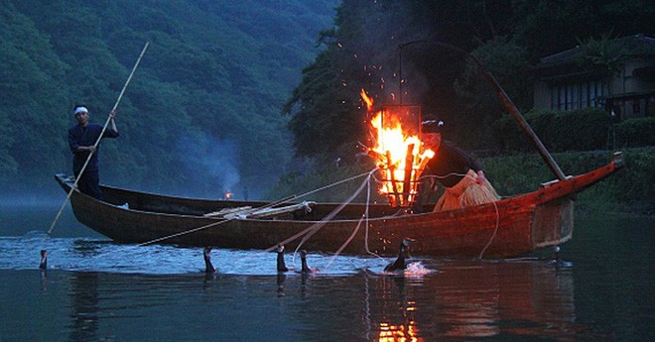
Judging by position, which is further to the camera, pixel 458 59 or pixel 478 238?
pixel 458 59

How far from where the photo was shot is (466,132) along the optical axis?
51156 mm

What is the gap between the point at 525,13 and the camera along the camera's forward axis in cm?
4972

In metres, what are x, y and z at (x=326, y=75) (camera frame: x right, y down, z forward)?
(-0.08, -4.95, 59.75)

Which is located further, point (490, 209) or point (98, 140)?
point (98, 140)

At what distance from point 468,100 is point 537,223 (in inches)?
1344

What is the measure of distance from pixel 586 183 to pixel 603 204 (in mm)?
18692

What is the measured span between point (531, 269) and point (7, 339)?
8.01 m

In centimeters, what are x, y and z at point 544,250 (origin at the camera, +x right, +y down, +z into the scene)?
(384, 141, 2038)

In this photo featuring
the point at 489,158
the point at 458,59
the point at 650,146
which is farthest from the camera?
the point at 458,59

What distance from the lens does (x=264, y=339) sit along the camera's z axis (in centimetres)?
974

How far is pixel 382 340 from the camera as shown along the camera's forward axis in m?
9.49

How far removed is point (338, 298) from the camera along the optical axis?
40.8 feet

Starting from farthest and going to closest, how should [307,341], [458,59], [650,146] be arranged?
[458,59]
[650,146]
[307,341]

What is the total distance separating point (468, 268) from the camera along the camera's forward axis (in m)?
15.7

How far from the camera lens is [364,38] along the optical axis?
52.4 meters

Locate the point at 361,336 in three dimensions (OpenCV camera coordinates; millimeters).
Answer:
(290, 1402, 9734)

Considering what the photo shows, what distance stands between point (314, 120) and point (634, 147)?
913 inches

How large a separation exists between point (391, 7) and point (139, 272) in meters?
38.9

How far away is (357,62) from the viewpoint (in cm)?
5300

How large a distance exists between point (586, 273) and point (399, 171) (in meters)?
3.64

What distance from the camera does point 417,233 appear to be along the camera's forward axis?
17234 millimetres

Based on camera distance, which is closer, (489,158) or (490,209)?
(490,209)
